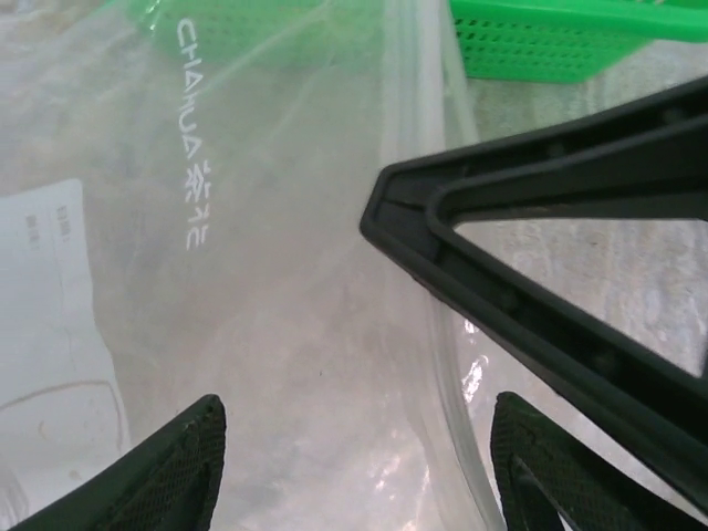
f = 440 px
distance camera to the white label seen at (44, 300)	23.0 cm.
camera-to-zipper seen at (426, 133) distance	27.5 cm.
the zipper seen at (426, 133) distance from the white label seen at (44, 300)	24.0 cm.
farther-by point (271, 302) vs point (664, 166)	18.1 cm.
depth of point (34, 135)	24.6 cm.
